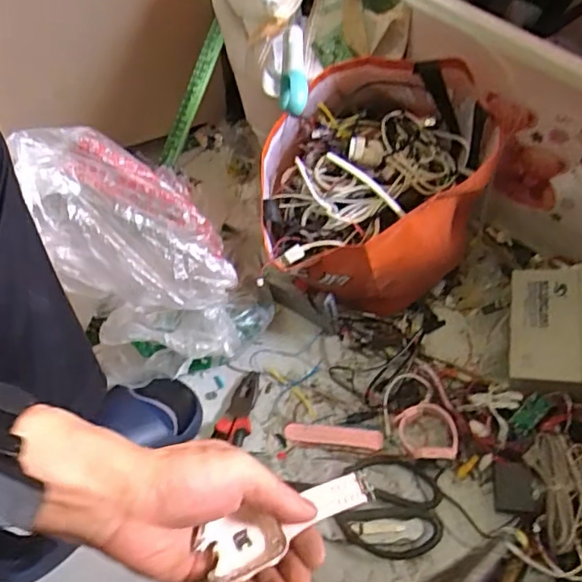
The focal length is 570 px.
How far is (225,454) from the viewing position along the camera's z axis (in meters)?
0.341

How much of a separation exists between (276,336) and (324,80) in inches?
12.93

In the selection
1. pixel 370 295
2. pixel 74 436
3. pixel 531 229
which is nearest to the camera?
pixel 74 436

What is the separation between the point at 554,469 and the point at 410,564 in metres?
0.197

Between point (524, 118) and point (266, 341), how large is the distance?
41.5cm

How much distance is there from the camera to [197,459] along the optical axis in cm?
33.4

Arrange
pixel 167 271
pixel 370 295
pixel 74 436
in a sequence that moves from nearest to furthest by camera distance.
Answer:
pixel 74 436 < pixel 167 271 < pixel 370 295

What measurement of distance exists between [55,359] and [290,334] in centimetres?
33.5

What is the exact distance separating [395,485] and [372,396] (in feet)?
0.359

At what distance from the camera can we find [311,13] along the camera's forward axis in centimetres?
70.7

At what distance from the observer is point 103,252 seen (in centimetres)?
54.4

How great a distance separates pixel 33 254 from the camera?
0.470 meters

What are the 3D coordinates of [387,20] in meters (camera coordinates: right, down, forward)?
(0.112, -0.316, 0.663)

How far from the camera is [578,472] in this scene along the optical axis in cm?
64.9

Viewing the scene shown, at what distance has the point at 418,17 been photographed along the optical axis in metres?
0.665

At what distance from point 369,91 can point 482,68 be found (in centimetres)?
12.8

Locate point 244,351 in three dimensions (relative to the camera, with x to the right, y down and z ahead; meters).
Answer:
(-0.061, 0.079, 0.746)

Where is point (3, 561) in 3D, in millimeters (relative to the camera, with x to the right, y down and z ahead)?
(-303, 285, 599)

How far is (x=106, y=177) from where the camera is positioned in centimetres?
56.3

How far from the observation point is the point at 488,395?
692mm

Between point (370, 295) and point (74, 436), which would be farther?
point (370, 295)

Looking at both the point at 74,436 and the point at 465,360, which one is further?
the point at 465,360

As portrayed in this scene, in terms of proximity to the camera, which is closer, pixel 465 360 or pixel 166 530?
pixel 166 530
